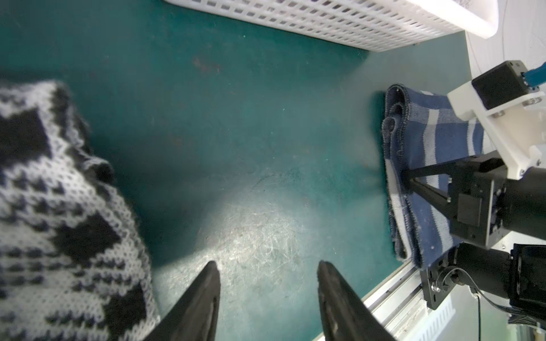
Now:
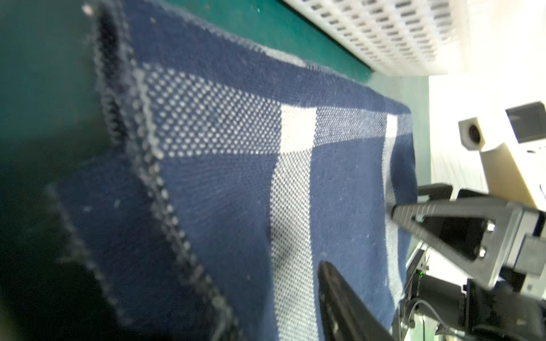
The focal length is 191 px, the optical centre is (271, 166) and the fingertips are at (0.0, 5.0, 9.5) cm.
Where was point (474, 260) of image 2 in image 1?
[446, 203]
